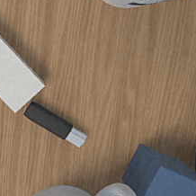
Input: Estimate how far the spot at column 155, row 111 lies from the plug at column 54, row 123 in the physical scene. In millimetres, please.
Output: 91mm
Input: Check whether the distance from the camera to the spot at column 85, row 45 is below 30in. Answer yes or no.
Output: yes
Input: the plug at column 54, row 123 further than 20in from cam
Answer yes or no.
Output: no
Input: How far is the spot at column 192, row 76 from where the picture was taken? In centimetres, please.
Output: 30.8cm
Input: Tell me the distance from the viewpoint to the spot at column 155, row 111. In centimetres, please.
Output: 30.8cm
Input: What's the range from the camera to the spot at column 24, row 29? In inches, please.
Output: 10.7in
